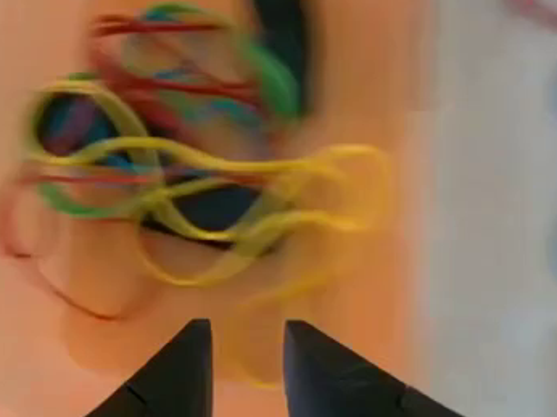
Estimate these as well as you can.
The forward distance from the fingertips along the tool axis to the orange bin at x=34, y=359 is 8.0 cm.
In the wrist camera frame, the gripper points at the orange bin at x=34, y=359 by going down.
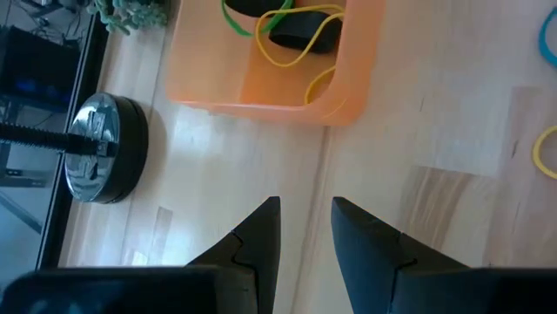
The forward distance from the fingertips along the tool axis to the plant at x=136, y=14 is 23.2 cm.
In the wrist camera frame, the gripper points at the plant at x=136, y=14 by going up.
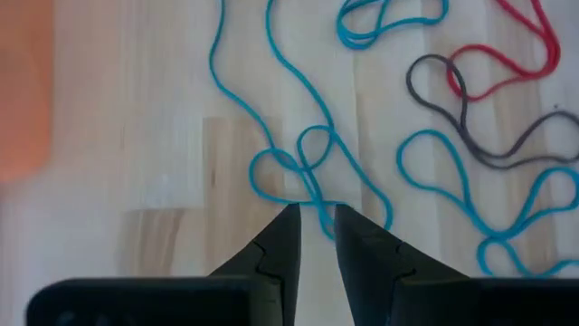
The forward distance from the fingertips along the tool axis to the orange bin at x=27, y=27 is 5.9 cm.
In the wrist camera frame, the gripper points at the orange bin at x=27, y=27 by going up.
